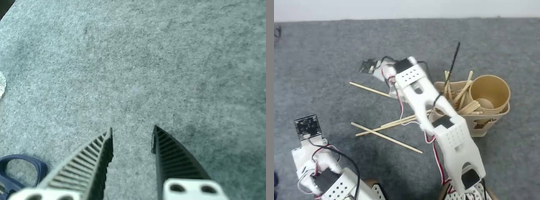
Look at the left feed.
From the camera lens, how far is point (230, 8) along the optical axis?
18.1 centimetres

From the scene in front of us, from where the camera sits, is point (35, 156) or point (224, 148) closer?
point (224, 148)

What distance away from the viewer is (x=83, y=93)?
0.686 ft

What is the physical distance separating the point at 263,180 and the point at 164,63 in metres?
0.123

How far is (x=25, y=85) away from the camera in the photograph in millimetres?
246

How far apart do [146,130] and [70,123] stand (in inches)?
3.33

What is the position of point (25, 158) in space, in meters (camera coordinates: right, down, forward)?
(-0.108, 0.063, 0.198)

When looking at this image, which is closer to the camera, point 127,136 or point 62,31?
point 127,136

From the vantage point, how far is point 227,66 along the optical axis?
0.545ft

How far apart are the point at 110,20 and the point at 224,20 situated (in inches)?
4.95

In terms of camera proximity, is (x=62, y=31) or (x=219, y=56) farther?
(x=62, y=31)

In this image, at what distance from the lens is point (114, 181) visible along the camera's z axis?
0.167m

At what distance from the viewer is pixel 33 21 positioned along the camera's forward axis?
28.5 cm

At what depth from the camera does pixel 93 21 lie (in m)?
0.240

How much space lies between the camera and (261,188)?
13.3cm

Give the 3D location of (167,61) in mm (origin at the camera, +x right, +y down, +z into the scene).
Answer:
(38, -36, 187)

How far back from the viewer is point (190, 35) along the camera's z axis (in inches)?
7.33

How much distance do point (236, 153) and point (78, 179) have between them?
4.73 inches

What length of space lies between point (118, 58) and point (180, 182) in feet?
0.526

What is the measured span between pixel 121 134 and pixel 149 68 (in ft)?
0.232

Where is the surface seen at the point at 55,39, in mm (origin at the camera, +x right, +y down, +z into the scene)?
(-98, -78, 254)
